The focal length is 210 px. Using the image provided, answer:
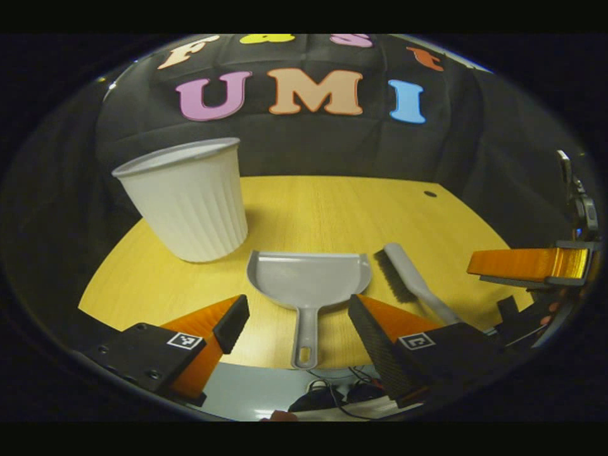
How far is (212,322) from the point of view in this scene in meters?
0.094

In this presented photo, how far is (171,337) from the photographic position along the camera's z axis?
0.213 ft

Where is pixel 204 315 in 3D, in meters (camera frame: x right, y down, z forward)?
(-0.061, 0.061, 0.102)

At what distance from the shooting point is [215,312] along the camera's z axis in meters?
0.108

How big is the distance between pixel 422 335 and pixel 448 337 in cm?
1.4

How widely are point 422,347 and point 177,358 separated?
10.1 cm

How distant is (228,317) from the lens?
0.105 metres

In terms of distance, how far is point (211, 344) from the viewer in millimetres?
76

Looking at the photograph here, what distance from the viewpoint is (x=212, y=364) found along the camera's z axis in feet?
0.226

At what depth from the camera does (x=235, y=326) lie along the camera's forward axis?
112 millimetres

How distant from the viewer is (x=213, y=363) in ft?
0.229

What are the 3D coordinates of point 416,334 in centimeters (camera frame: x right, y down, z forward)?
(5.3, 5.7, 7.1)

